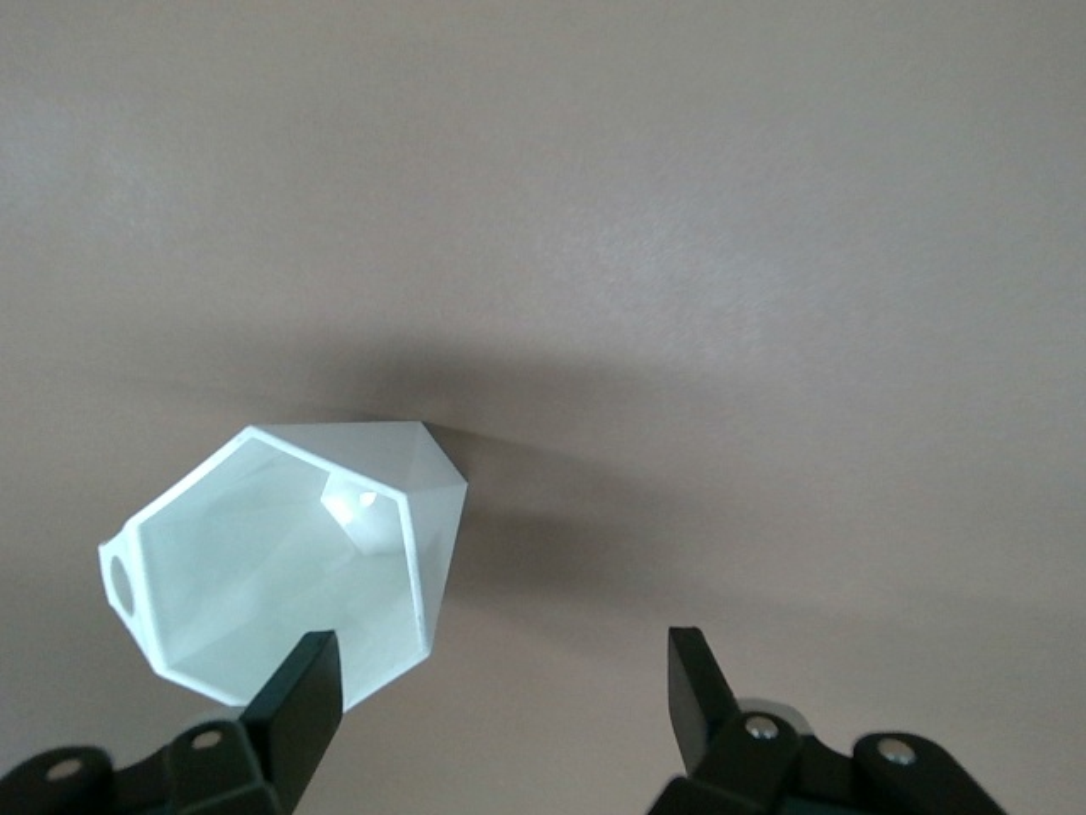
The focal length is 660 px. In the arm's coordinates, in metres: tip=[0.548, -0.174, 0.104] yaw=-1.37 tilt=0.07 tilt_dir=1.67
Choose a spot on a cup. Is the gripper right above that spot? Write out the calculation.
Cup: at (289, 571)
Where the gripper would land: (537, 525)
Error right in the image ≈ -0.086 m
Error up in the image ≈ -0.004 m
Image right, in the arm's axes = (cos(yaw), sin(yaw)) = (cos(-1.37), sin(-1.37)) = (0.199, -0.980)
Image up, in the arm's axes = (-sin(yaw), cos(yaw)) = (0.980, 0.199)
Move = error right · image right + error up · image up = -0.086 · (0.199, -0.980) + (-0.004) · (0.980, 0.199) = (-0.021, 0.083) m
Target = tip + move = (0.548, -0.174) + (-0.021, 0.083) = (0.527, -0.091) m
Distance to move = √((-0.021)² + 0.083²) = 0.086 m
Lined up (within 0.02 m)? 0.086 ≥ 0.02, so no
